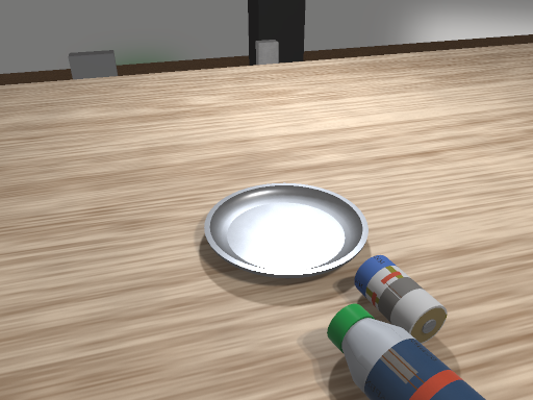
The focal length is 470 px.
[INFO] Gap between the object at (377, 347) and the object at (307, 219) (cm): 5.7
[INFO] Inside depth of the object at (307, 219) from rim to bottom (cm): 1.2
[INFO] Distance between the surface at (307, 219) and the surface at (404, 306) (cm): 15.4
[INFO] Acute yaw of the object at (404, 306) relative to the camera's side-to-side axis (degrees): 64
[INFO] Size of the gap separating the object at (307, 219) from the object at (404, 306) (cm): 2.0
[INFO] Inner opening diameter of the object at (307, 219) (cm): 13.6
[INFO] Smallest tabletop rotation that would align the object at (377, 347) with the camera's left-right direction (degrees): 58
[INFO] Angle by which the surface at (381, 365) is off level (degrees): 43
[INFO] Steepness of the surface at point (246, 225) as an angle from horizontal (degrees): 0
